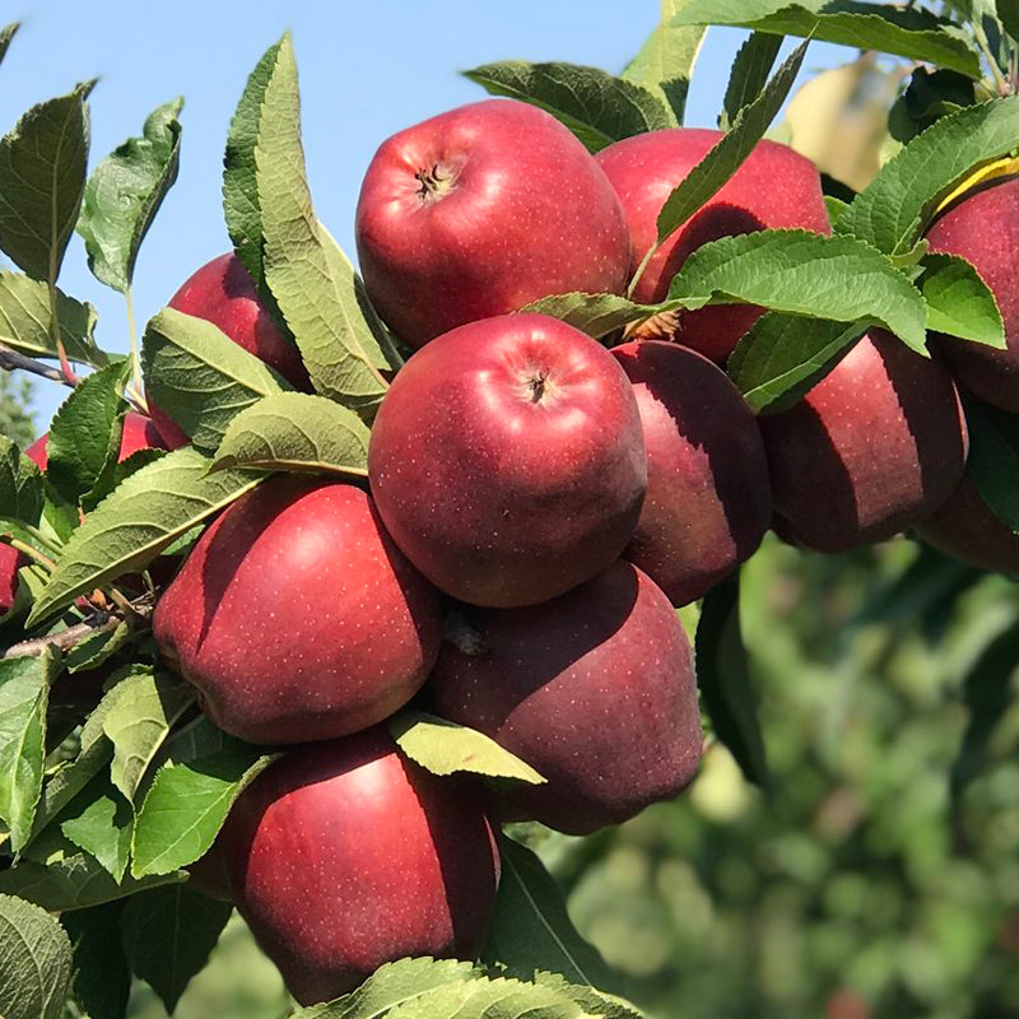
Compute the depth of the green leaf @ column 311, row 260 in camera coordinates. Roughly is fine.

64cm.

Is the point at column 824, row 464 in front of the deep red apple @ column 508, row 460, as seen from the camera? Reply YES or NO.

NO.

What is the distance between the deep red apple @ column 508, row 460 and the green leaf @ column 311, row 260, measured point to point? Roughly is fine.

9cm.

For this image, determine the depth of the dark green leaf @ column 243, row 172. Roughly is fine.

65cm.

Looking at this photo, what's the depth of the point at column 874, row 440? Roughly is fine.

69cm.

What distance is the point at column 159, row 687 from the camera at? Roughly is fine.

64cm.

